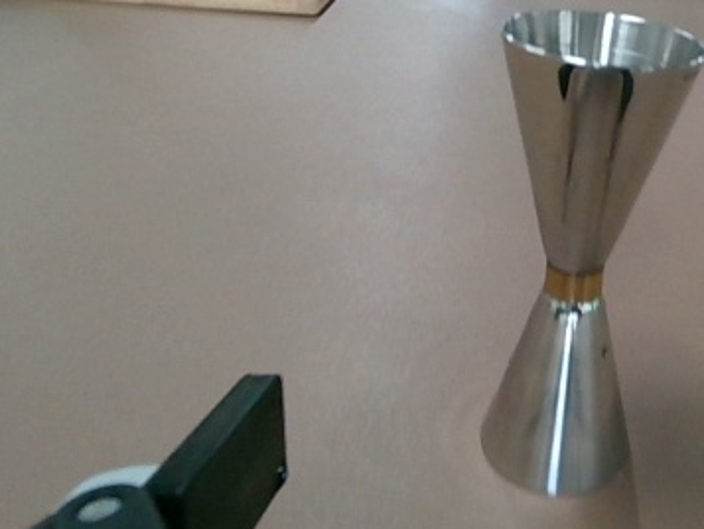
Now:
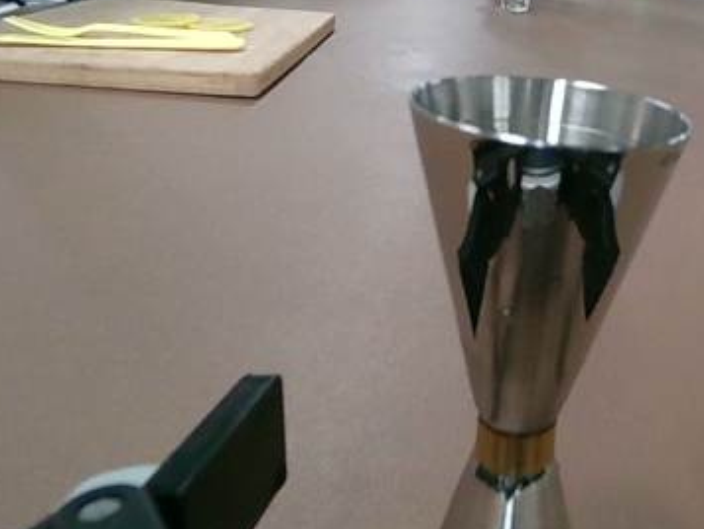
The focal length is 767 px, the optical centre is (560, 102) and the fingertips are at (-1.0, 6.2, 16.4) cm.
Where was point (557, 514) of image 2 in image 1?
[603, 334]
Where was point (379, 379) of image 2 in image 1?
[455, 251]
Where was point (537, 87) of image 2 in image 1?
[592, 20]
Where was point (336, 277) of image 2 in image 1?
[409, 172]
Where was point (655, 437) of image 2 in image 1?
[680, 297]
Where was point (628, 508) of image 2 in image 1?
[656, 345]
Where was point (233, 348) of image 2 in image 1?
[332, 226]
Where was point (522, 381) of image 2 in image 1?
[581, 235]
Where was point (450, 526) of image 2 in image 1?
[527, 339]
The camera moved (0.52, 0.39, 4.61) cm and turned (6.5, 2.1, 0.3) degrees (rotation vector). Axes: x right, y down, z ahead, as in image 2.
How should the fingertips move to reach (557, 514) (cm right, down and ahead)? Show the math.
In image 1: (603, 334)
Lens distortion: small
Corrected for the turn = (603, 334) rotated by (-6.5, -2.1, -0.3) degrees = (578, 432)
Shift in y = 432 - 514 = -82 px
Pixels from centre = 432 - 102 = 330 px
Depth = (focal length * move down - pixels from centre * move ahead) / shift = (767 * 0.39 - 330 * 4.61) / (-82) = (299.13 - 1521.3) / (-82) = -1222.17 / (-82) = 14.9 cm
Right of the camera = (x - centre x) * depth / focal length = (557 - 560) * 14.9 / 767 = -0.1 cm
Down from the camera = (y - centre y) * depth / focal length = (514 - 102) * 14.9 / 767 = 8.0 cm
Offset = (right, down, depth) - fingertips = (-0.1, 8.0, 14.9) - (-1.0, 6.2, 16.4) = (0.9, 1.8, -1.5) cm
If I closed now, would that point be between the fingertips? maybe
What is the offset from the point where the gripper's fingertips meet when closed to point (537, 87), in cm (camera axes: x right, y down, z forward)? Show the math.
In image 1: (592, 20)
Lens distortion: small
Corrected for the turn = (592, 20) rotated by (-6.5, -2.1, -0.3) degrees = (564, 107)
Shift in x = 564 - 537 = 27 px
Pixels from centre = 564 - 560 = 4 px
Depth = (focal length * move right - pixels from centre * move ahead) / shift = (767 * 0.52 - 4 * 4.61) / 27 = (398.84 - 18.44) / 27 = 380.4 / 27 = 14.1 cm
Right of the camera = (x - centre x) * depth / focal length = (537 - 560) * 14.1 / 767 = -0.4 cm
Down from the camera = (y - centre y) * depth / focal length = (87 - 102) * 14.1 / 767 = -0.3 cm
Offset = (right, down, depth) - fingertips = (-0.4, -0.3, 14.1) - (-1.0, 6.2, 16.4) = (0.6, -6.5, -2.3) cm
If I closed now, would that point be between the fingertips? no
